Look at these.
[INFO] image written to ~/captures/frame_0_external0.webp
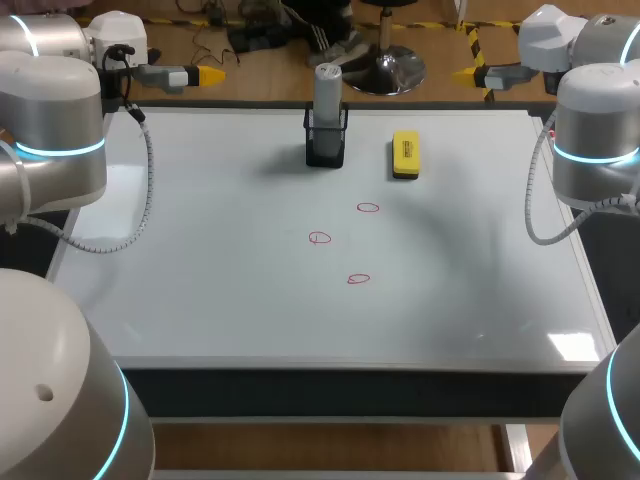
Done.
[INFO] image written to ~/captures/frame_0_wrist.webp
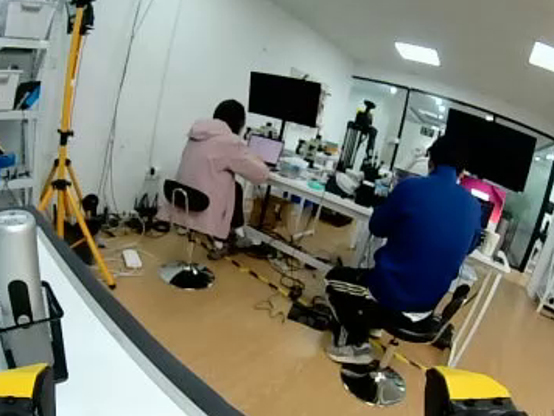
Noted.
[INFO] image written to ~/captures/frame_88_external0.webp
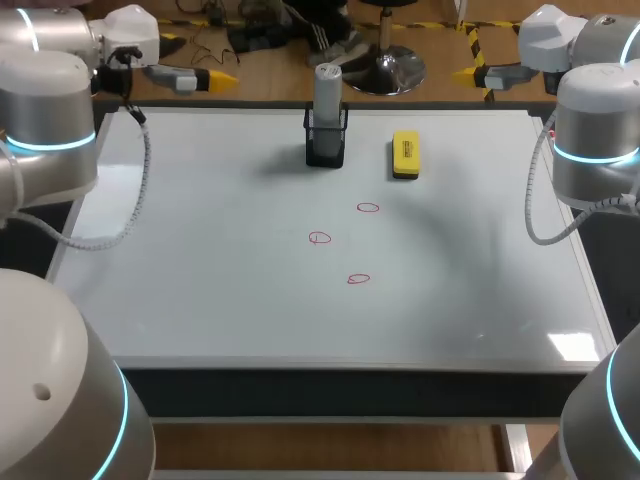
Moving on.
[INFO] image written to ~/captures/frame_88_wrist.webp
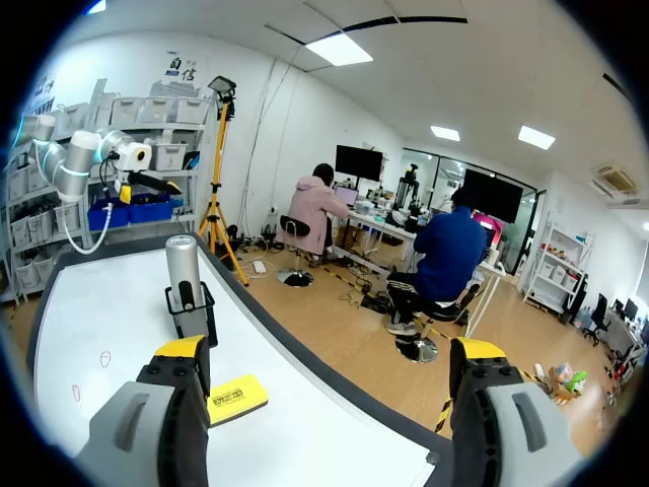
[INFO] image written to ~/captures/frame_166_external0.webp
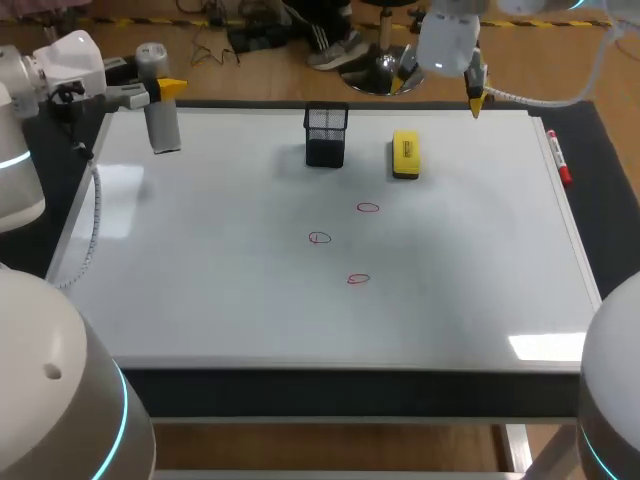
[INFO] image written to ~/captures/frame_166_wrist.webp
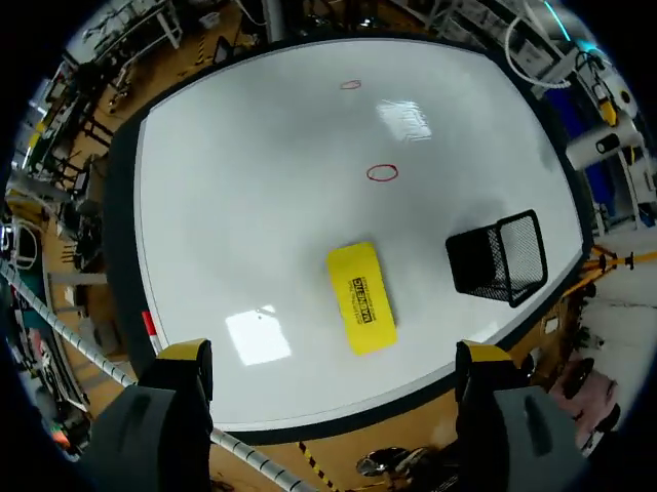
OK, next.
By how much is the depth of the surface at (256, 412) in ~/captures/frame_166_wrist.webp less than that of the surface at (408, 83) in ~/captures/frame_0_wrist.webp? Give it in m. 5.08 m
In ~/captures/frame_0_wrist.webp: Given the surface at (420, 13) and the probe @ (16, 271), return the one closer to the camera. The probe @ (16, 271)
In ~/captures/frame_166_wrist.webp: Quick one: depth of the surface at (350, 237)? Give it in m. Roughly 0.24 m
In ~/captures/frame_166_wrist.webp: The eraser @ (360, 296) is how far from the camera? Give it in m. Roughly 0.20 m
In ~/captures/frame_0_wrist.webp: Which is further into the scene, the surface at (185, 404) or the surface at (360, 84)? The surface at (360, 84)
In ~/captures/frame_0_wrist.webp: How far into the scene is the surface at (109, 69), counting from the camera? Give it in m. Roughly 2.23 m
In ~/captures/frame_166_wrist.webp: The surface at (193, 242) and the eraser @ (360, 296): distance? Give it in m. Roughly 0.21 m
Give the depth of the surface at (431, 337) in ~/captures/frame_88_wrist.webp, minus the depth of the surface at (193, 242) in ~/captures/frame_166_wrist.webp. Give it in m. 1.38 m
